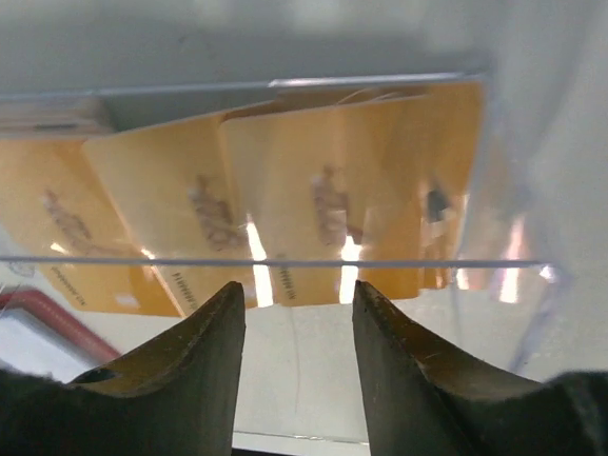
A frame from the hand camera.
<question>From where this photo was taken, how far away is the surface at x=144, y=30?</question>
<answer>About 11.5 centimetres.</answer>
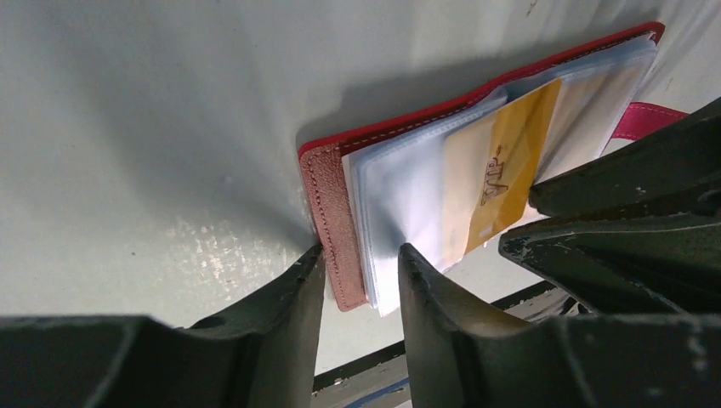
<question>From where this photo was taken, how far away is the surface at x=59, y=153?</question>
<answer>About 8.3 centimetres.</answer>
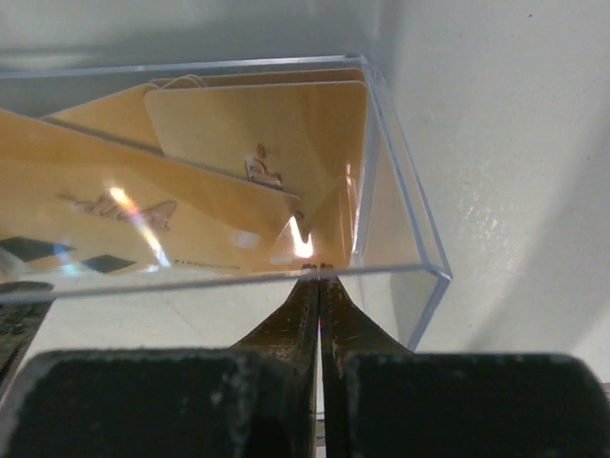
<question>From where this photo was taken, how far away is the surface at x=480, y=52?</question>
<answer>About 10.3 centimetres.</answer>
